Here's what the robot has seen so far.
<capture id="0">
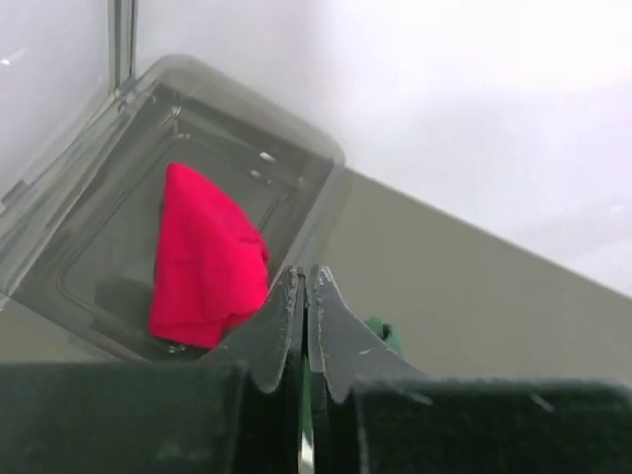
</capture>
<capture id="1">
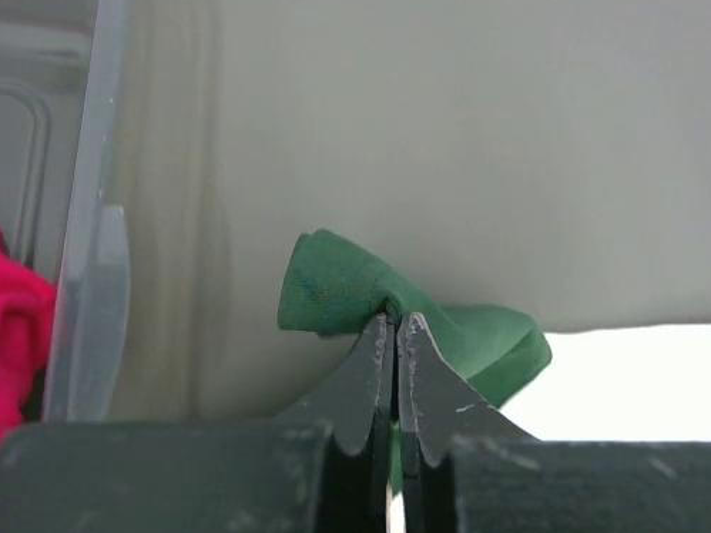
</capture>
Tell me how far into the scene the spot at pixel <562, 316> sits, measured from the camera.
The camera sees the spot at pixel <562, 316> at a depth of 35.7 centimeters.
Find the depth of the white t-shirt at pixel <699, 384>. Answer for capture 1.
The estimated depth of the white t-shirt at pixel <699, 384> from the camera is 35.9 centimeters.
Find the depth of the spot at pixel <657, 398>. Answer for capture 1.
Measured from the camera, the spot at pixel <657, 398> is 35.2 centimeters away.
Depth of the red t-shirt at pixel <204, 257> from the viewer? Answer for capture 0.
Along the camera's viewing axis, the red t-shirt at pixel <204, 257> is 57.8 centimeters out.
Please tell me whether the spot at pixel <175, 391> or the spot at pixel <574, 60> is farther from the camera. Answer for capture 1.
Comparing the spot at pixel <175, 391> with the spot at pixel <574, 60>, the object at greater depth is the spot at pixel <574, 60>.
